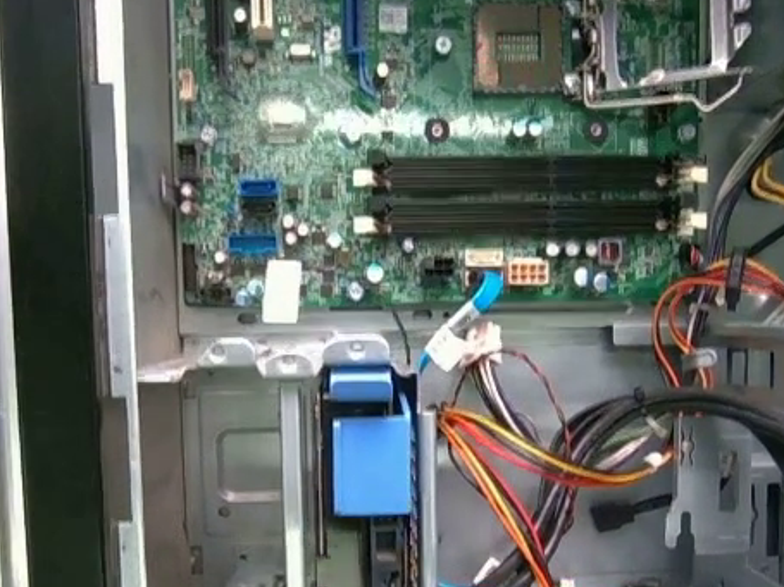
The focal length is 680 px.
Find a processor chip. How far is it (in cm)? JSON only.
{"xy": [521, 42], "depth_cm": 31.5}
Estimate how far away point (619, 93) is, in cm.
31.6
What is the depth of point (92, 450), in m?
0.164
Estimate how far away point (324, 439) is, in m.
0.185
